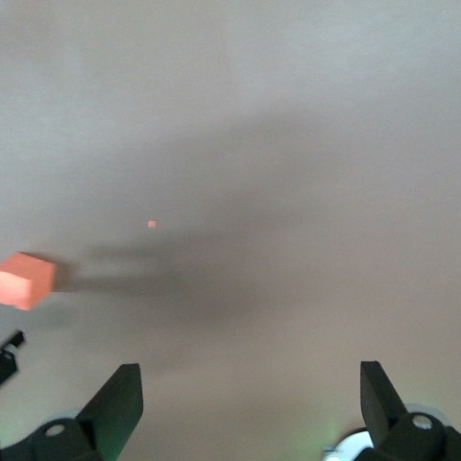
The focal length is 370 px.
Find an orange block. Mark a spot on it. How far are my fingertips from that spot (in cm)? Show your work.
Where the fingertips would meet: at (251, 367), depth ≈ 16.4 cm
Orange block: at (20, 282), depth ≈ 56.9 cm
Forward = object depth - fingertip depth = 56.9 - 16.4 = 40.5 cm
Right of the fingertips ≈ -38.4 cm
Down from the fingertips ≈ 1.9 cm
Total distance = sqrt(forward^2 + right^2 + down^2) = sqrt(40.5^2 + (-38.4)^2 + 1.9^2) = 55.8 cm
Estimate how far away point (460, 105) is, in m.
0.477
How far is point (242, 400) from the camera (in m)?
0.703
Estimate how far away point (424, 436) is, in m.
0.097
